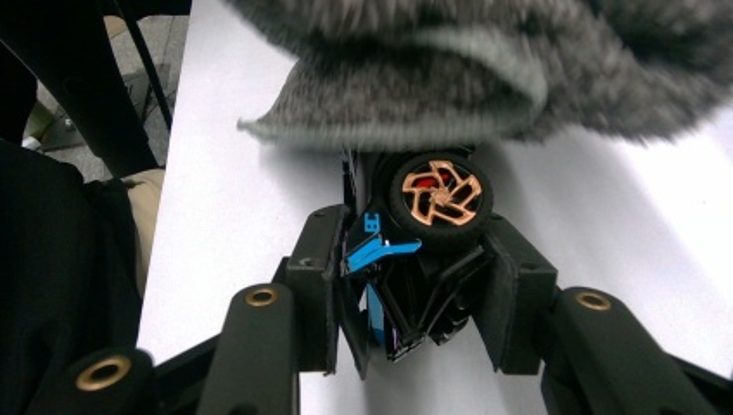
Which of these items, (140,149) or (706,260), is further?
(140,149)

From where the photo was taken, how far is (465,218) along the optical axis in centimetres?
7.4

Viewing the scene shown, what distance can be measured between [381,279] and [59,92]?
1.472 feet

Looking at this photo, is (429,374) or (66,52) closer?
(429,374)

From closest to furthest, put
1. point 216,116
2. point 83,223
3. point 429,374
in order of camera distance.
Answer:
point 429,374 < point 216,116 < point 83,223

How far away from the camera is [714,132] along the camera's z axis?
165mm

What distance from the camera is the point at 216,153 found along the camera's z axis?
0.180 meters

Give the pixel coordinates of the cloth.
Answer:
(407, 104)

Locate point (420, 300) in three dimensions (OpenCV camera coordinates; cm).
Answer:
(1.1, 1.9, 7.7)

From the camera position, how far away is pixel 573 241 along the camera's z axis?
0.143 metres

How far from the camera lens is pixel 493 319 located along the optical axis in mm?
74

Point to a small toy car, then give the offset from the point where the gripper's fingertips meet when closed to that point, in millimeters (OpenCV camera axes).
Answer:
(407, 286), offset (0, 10, -36)

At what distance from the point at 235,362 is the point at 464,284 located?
0.046 m

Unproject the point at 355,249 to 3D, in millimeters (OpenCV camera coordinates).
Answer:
(-2, 9, 76)

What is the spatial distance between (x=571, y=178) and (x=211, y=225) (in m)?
0.153

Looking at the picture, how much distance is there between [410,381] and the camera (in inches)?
4.79

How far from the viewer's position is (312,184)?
0.545 ft

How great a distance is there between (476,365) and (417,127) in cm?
8.2

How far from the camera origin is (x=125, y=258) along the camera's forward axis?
0.250 m
